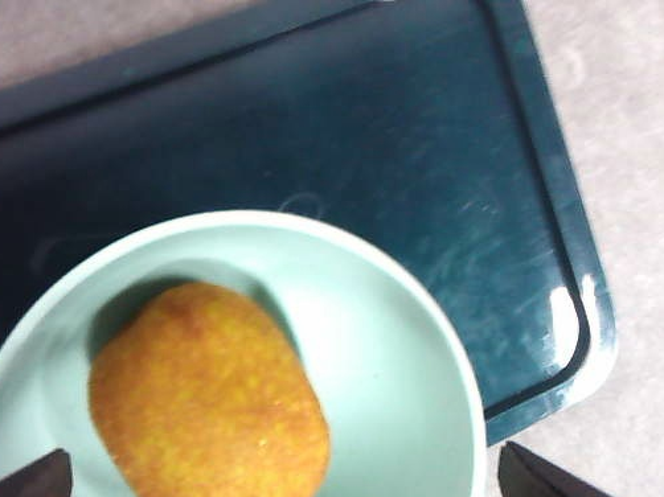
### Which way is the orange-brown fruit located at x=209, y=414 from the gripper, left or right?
left

